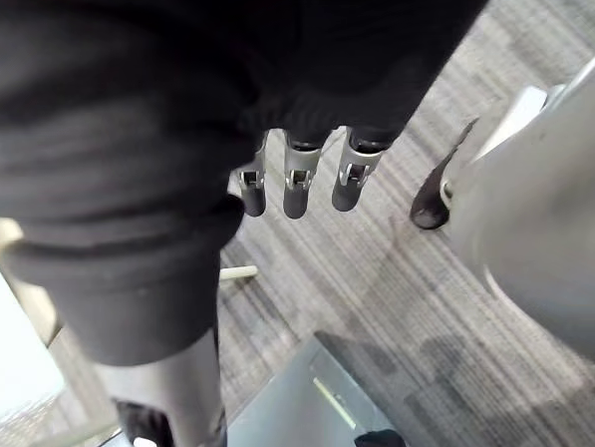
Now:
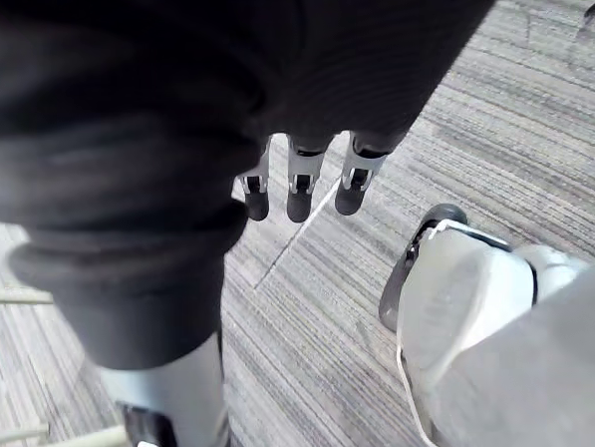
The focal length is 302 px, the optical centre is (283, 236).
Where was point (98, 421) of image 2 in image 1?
hidden
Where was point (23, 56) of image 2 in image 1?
on the gripper
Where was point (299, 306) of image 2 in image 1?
hidden
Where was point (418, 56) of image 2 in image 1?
on the gripper
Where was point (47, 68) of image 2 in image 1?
on the gripper
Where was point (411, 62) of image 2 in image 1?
on the gripper
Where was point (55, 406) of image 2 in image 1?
hidden
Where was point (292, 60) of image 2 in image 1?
on the gripper
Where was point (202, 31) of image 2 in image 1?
on the gripper
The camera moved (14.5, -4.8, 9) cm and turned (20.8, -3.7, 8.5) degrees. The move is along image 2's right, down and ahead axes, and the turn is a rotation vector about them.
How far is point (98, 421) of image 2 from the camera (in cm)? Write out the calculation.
Same point in image 1: hidden, so can't triangulate
Depth ≈ 62.2 cm
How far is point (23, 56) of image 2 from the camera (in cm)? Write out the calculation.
Same point in image 1: it moves with the camera, so can't triangulate
Depth ≈ 3.7 cm
